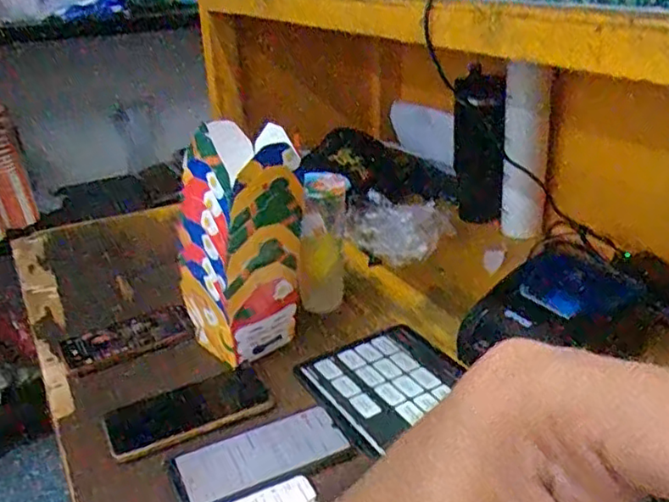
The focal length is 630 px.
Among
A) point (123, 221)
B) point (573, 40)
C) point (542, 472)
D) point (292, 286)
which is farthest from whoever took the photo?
point (123, 221)

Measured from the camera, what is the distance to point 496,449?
127mm

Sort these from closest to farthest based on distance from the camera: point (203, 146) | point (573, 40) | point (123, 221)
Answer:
point (573, 40) < point (203, 146) < point (123, 221)

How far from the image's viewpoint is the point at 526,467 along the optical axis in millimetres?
125

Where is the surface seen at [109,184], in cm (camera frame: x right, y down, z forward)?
(-64.8, -19.2, 183.0)

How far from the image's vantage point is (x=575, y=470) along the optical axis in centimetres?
12.1

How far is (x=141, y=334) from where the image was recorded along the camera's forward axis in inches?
31.59

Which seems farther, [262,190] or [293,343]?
[293,343]

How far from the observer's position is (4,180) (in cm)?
154.2

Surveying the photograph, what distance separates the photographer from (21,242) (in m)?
1.104

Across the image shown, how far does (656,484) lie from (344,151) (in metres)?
1.065

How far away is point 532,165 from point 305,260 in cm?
44.5

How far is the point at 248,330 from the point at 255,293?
0.051m

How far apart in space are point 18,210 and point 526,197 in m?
1.348

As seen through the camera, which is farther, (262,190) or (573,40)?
(262,190)

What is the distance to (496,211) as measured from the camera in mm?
1098

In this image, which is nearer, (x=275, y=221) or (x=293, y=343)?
(x=275, y=221)

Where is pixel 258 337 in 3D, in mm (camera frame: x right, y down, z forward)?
(-91, 102, 752)

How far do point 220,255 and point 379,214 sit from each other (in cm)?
40.5

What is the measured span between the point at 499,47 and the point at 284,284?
0.360 metres

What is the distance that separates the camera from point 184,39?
172.2 centimetres

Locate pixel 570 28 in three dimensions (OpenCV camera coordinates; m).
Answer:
(0.166, -0.156, 0.446)

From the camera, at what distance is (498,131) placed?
0.994 m
